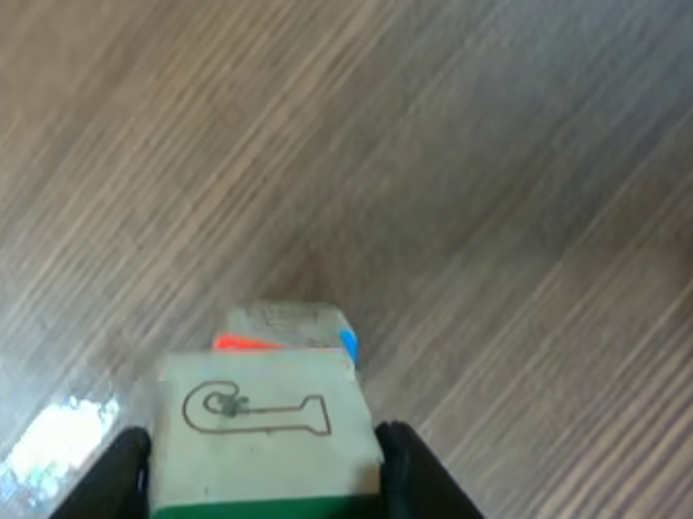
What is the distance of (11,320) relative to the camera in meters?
0.19

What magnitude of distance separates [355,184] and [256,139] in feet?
0.10

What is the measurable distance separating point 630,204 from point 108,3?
0.538 ft

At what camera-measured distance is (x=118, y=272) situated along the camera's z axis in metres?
0.19

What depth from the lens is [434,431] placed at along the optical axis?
210 millimetres

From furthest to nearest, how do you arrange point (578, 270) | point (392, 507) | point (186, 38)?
1. point (578, 270)
2. point (186, 38)
3. point (392, 507)

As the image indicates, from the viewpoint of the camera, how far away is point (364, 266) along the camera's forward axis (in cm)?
20.1

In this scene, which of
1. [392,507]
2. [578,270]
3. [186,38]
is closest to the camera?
[392,507]

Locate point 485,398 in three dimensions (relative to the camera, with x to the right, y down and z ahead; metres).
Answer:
(0.041, 0.042, 0.211)

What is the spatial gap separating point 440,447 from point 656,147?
4.35 inches

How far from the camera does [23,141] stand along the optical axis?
184mm

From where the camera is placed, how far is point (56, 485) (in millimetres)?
198

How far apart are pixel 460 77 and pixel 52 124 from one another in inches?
4.71

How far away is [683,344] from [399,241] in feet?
0.30

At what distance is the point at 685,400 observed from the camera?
0.22 metres

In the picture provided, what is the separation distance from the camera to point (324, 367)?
0.10 meters

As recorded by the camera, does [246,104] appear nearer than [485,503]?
Yes

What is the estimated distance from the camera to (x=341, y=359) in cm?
10.4

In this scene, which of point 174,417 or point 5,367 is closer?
point 174,417

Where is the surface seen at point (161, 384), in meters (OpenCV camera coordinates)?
(-0.026, 0.018, 0.094)

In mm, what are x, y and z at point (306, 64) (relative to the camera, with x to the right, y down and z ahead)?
(-12, -56, 191)

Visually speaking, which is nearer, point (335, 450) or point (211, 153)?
point (335, 450)

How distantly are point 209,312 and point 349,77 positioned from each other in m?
0.08
